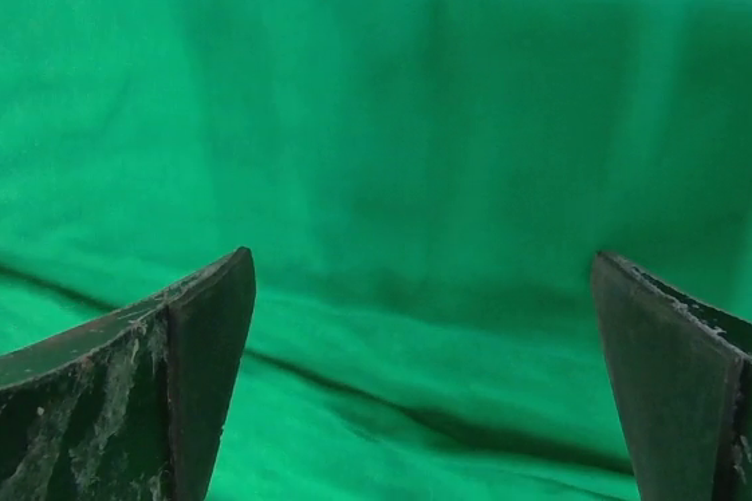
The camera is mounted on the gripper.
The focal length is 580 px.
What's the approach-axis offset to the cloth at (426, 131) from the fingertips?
0.031 m
